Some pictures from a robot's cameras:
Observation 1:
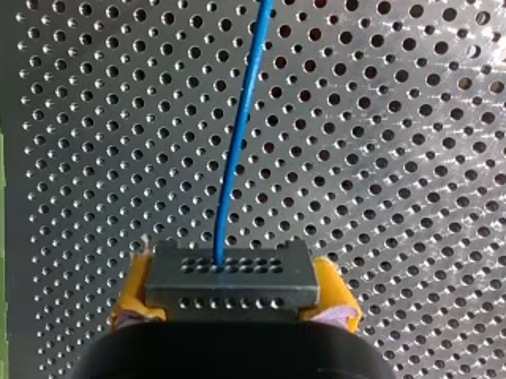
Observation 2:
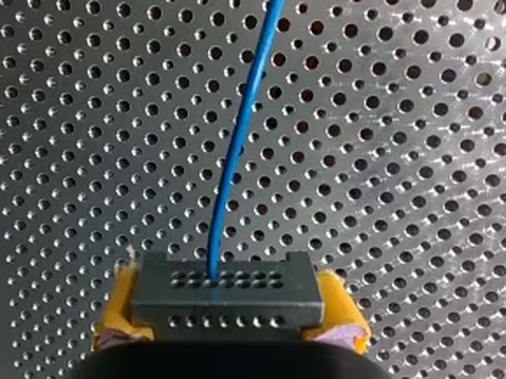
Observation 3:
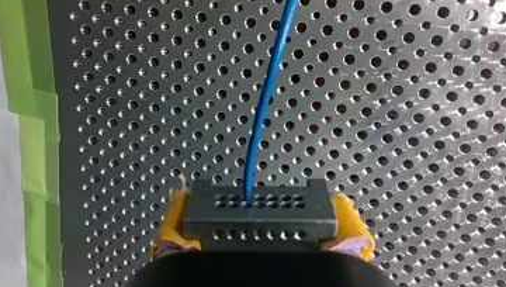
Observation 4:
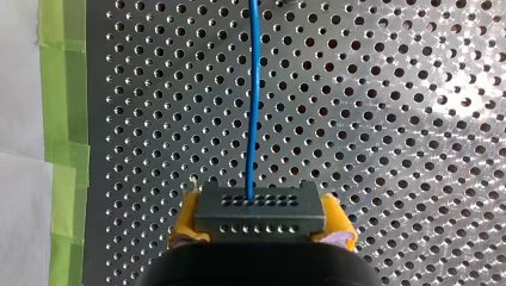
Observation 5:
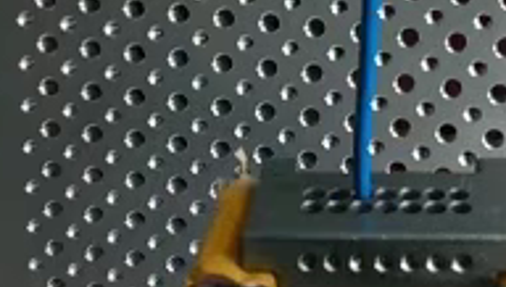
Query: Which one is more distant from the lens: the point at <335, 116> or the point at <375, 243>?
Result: point at <335, 116>
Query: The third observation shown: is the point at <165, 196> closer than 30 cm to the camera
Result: No.
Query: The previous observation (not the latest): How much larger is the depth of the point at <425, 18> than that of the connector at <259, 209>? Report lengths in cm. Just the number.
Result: 19.3
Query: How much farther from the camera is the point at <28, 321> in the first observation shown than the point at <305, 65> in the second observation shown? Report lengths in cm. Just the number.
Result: 10.5
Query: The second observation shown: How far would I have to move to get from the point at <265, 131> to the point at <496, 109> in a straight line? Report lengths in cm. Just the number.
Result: 13.8
